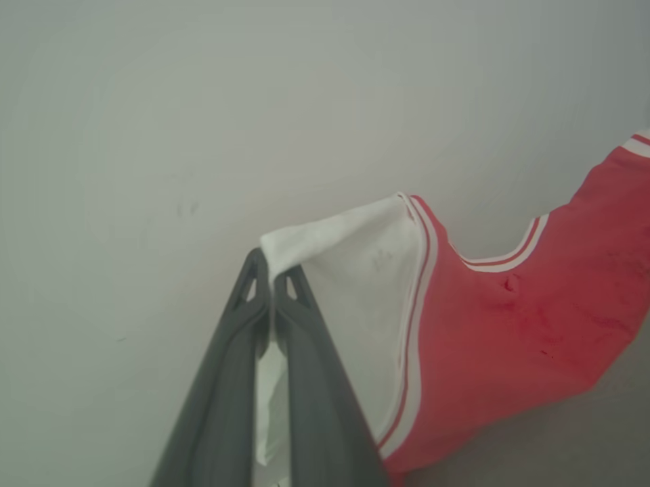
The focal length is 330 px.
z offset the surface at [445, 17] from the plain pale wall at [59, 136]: 9 cm.
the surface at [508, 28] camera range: 34 cm.
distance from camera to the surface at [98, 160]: 24 cm.
